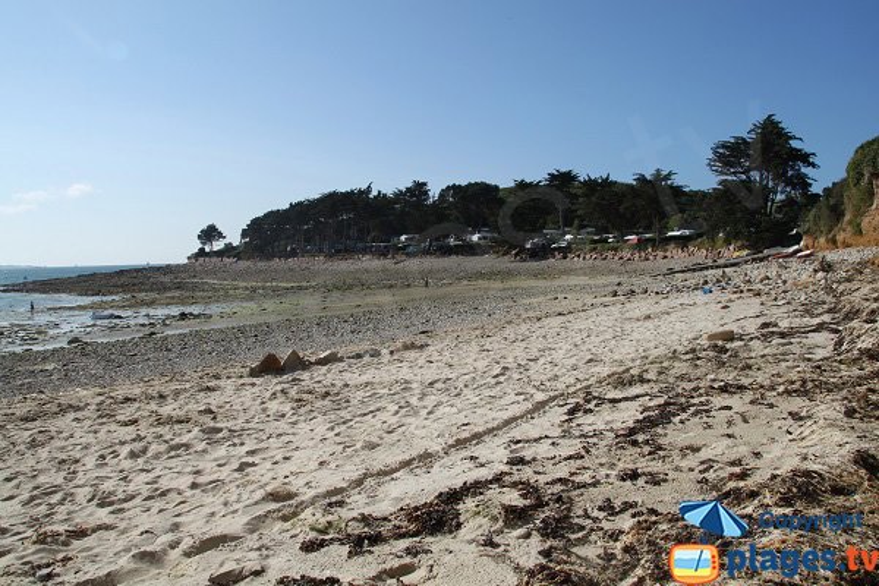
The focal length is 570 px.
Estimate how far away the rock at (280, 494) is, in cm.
470.3
